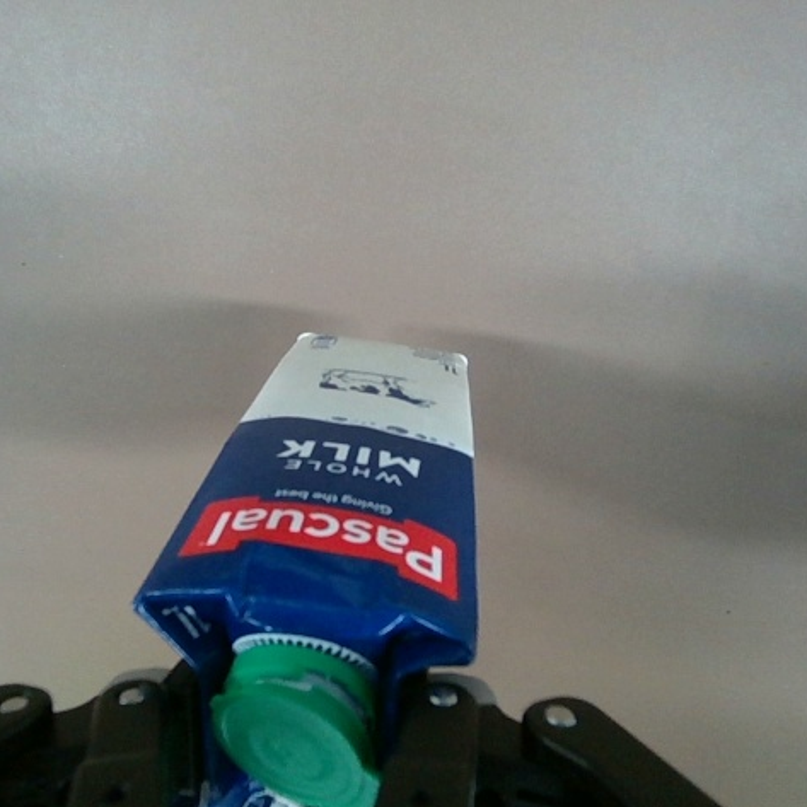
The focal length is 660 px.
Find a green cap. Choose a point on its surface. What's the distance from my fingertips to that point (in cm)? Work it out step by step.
Where the fingertips would meet: pixel (315, 666), depth ≈ 16.4 cm
Green cap: pixel (292, 715), depth ≈ 11.5 cm
Ahead = object depth - fingertip depth = 11.5 - 16.4 = -4.9 cm
Right of the fingertips ≈ -0.1 cm
Down from the fingertips ≈ -1.0 cm
Total distance = √(ahead² + right² + down²) = √((-4.9)² + (-0.1)² + (-1.0)²) = 5.0 cm
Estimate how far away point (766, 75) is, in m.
0.37
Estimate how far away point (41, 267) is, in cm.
42.2
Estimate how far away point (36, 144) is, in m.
0.40
